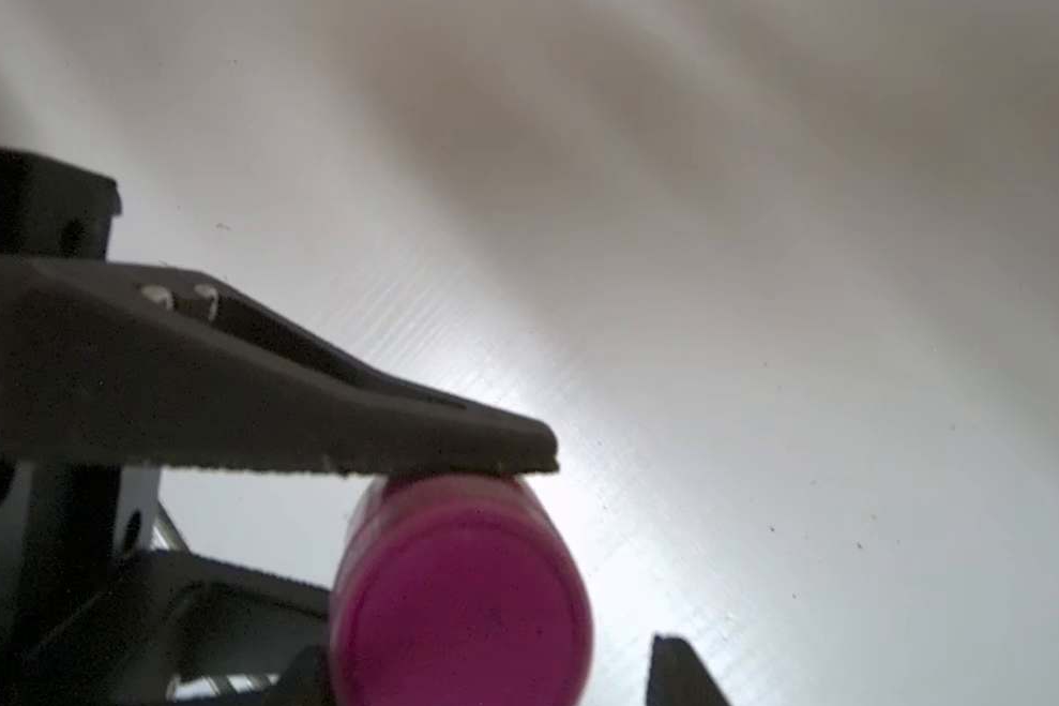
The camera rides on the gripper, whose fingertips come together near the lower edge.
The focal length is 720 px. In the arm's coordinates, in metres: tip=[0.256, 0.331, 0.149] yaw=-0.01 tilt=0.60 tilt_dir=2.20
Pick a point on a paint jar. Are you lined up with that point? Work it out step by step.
Paint jar: pixel (463, 628)
Where the gripper would land, going straight down: (476, 694)
Gap right in the picture ≈ 0.000 m
Gap up in the picture ≈ 0.010 m
Picture right, in the arm's axes = (cos(yaw), sin(yaw)) = (cos(-0.01), sin(-0.01)) = (1.000, -0.010)
Picture up, in the arm's axes = (-sin(yaw), cos(yaw)) = (0.010, 1.000)
Move = gap right × picture right + gap up × picture up = 0.000 × (1.000, -0.010) + 0.010 × (0.010, 1.000) = (0.000, 0.010) m
New position = tip + move = (0.256, 0.331) + (0.000, 0.010) = (0.256, 0.341) m
Distance to move = √(0.000² + 0.010²) = 0.010 m
Lined up (within 0.02 m)? 0.010 < 0.02, so yes
